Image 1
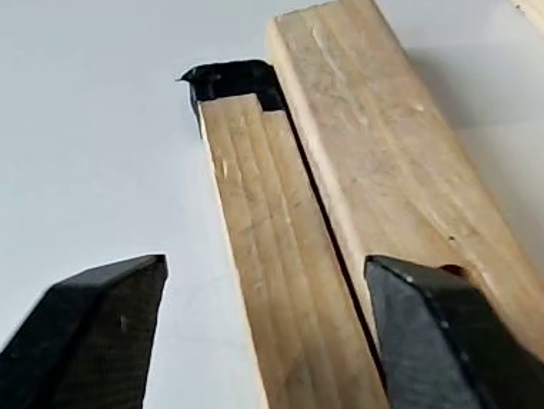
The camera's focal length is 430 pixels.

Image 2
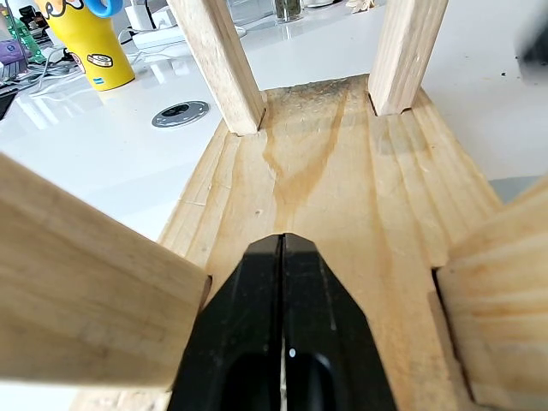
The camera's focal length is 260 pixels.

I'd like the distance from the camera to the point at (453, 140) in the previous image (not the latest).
0.140 m.
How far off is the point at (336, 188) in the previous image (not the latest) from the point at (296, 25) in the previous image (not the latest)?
0.080 m.
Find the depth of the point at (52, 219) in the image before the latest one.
0.148 m.
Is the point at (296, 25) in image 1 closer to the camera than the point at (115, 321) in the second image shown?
No.
